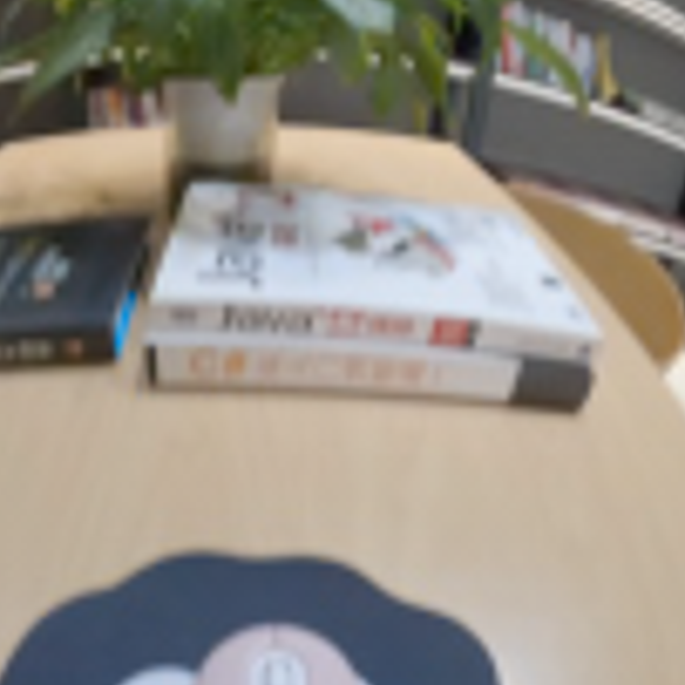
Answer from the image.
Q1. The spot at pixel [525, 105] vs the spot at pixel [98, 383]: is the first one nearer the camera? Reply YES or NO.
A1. NO

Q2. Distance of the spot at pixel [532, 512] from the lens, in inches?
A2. 11.2

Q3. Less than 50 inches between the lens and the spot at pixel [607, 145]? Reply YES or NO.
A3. NO

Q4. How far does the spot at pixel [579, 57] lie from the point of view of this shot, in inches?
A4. 65.3

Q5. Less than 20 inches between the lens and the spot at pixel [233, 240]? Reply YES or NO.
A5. YES

